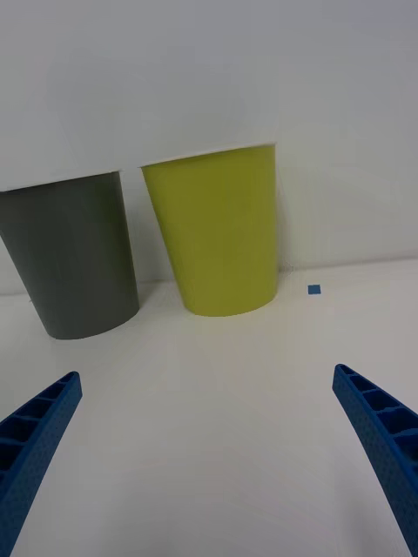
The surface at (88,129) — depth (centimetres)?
62.0
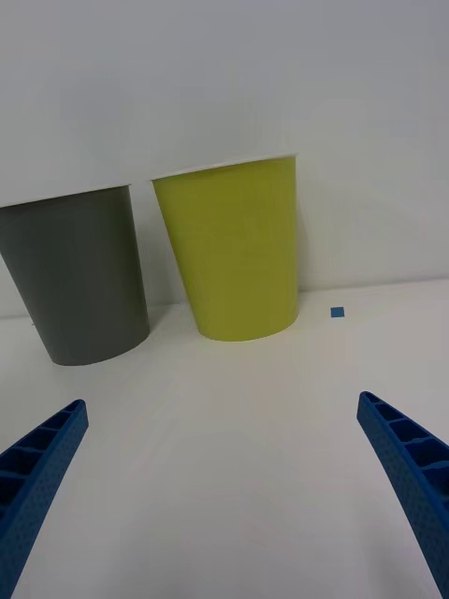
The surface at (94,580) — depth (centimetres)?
22.4
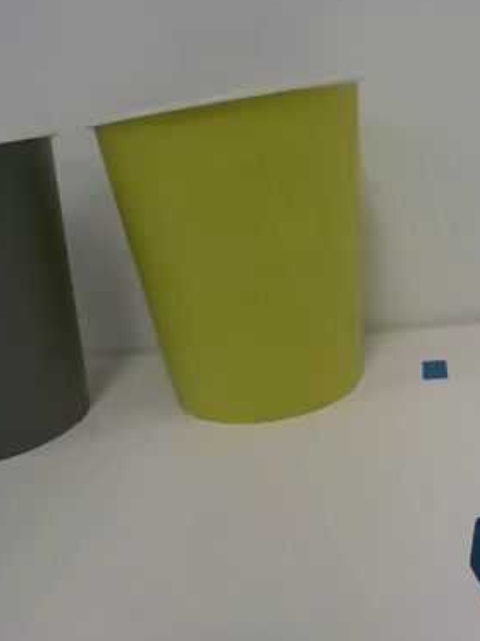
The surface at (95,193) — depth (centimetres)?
66.3
